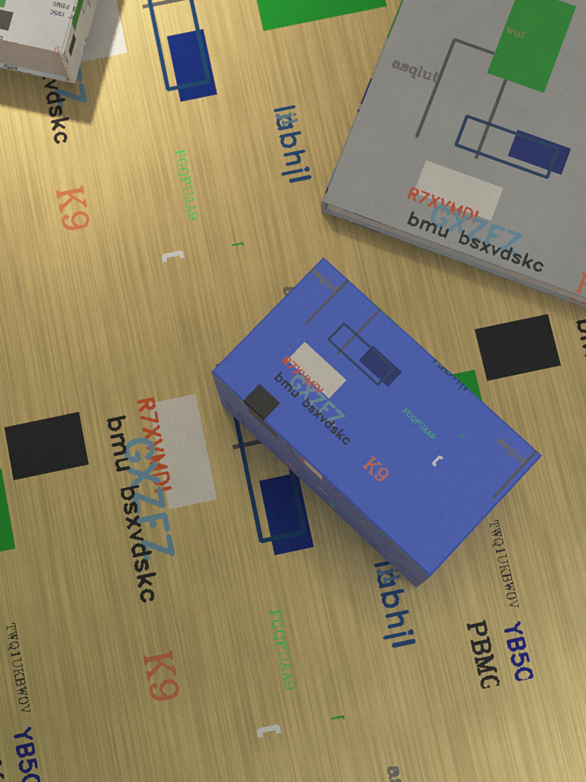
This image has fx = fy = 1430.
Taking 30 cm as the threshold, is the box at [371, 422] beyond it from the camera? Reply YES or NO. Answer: YES.
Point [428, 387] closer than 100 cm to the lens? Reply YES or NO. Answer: YES.
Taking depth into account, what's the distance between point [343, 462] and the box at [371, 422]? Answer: Approximately 2.0 cm.
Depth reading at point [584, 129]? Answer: Approximately 68.1 cm.
